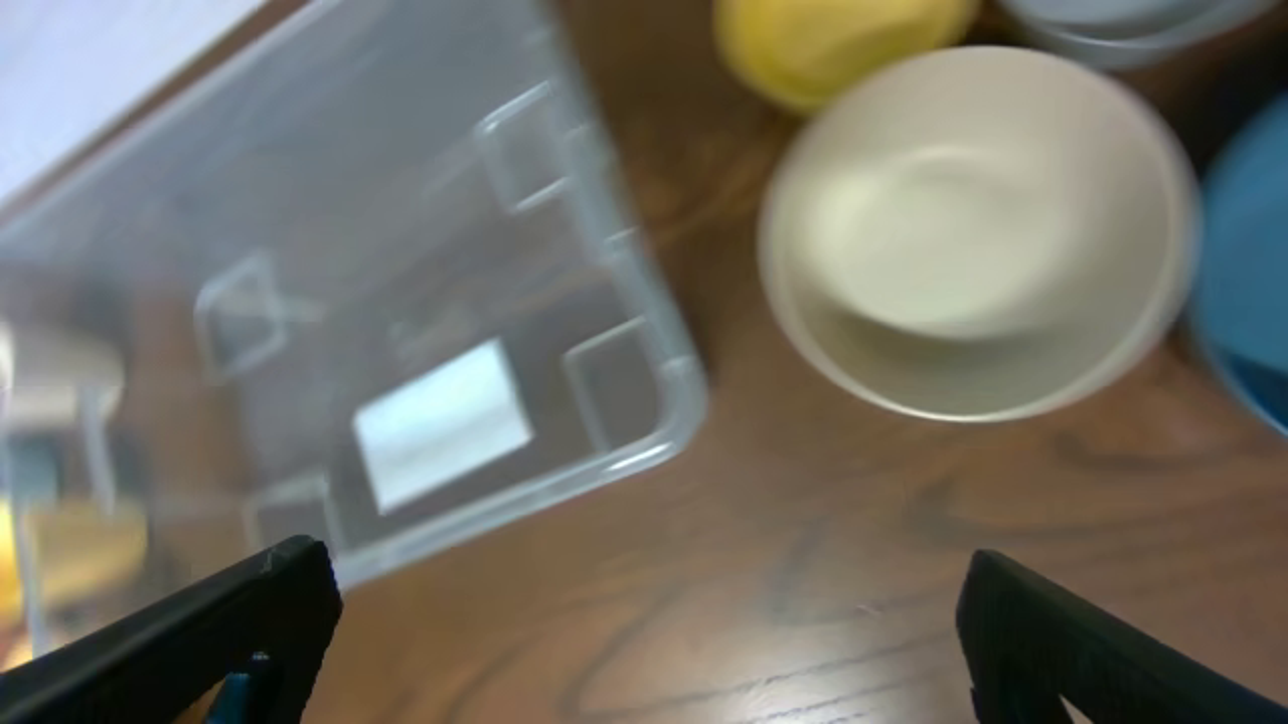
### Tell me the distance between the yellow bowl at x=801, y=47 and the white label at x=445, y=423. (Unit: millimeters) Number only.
318

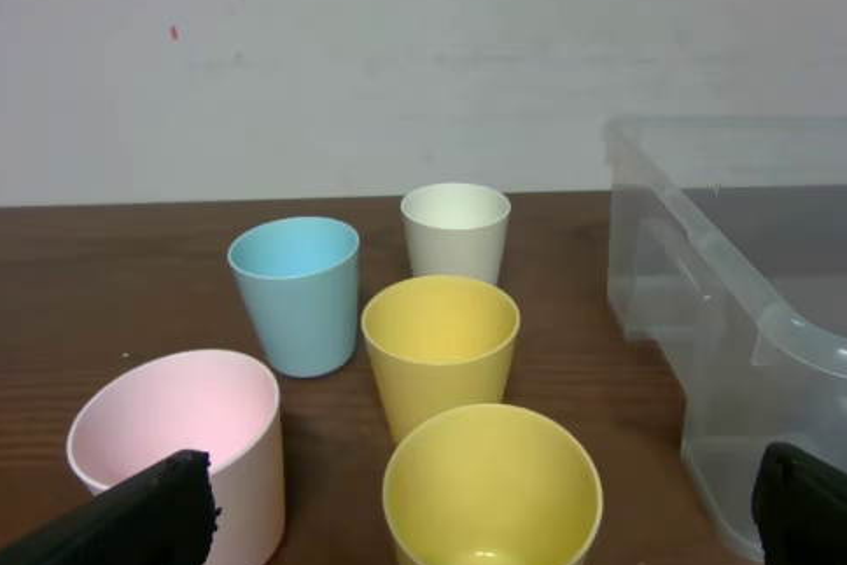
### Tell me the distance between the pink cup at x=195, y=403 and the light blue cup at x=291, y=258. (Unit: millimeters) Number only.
126

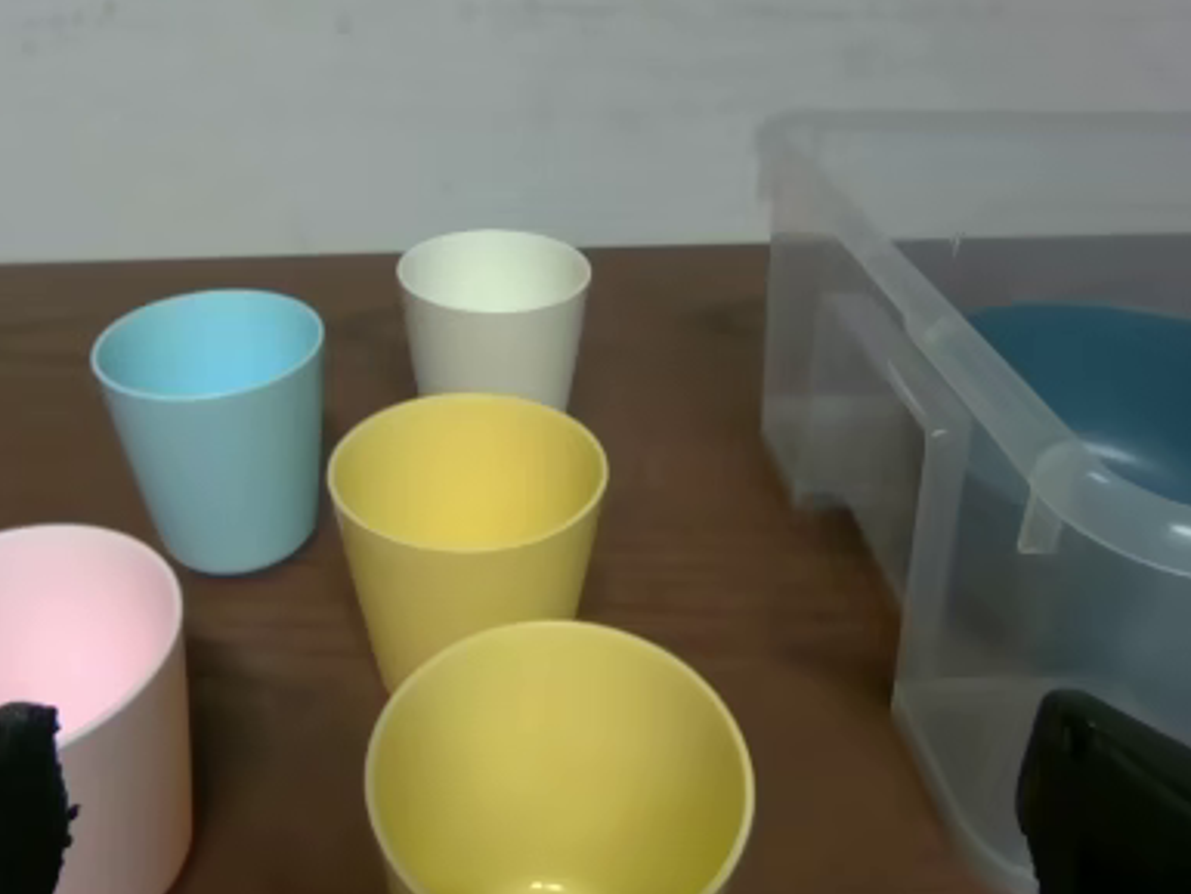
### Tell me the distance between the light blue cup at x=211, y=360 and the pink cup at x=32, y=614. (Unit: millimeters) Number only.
127

